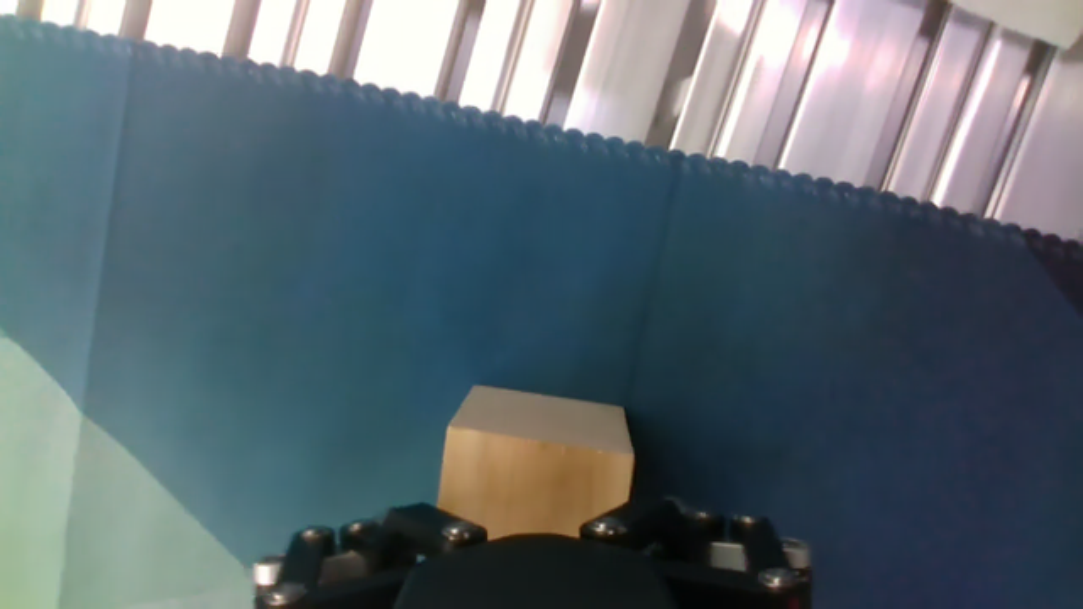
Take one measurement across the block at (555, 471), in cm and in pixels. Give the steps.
Physical span ≈ 5.9 cm
Edge pixels: (443, 455), (629, 482)
Apparent span = √((629 - 443)² + (482 - 455)²) = 188 px
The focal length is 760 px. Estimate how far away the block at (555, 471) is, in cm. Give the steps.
Depth = focal length · physical span / apparent span = 760 · 5.9 / 188 = 23.9 cm
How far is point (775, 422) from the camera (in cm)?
29.5
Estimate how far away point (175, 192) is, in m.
0.296
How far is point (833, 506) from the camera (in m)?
0.297
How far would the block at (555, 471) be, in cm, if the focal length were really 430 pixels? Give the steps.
Depth = focal length · physical span / apparent span = 430 · 5.9 / 188 = 13.5 cm
